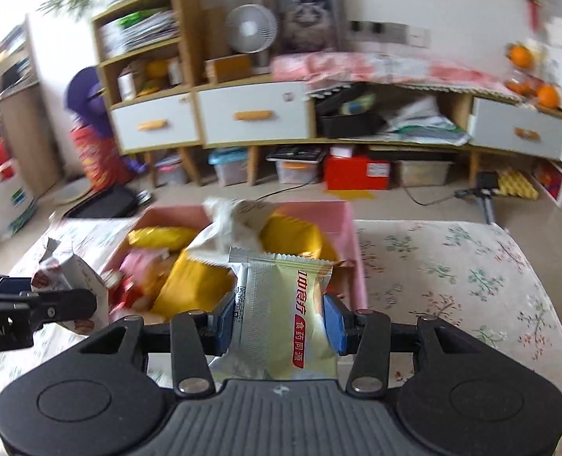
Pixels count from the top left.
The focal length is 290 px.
If I drew a straight line from the spot at pixel (144, 250) to the spot at pixel (238, 222), how long would it be? Use centimeters. Digits only.
12.4
Between the spot at pixel (41, 229) and the spot at pixel (144, 250), which is nearer the lens?
spot at pixel (144, 250)
depth from camera for the spot at pixel (304, 129)
Use centimeters. Digits only.
93.6
Is the spot at pixel (335, 69) or is the spot at pixel (190, 224) the farther one from the camera?
spot at pixel (335, 69)
The spot at pixel (238, 222) — depth? Use centimeters. Digits only.
24.7
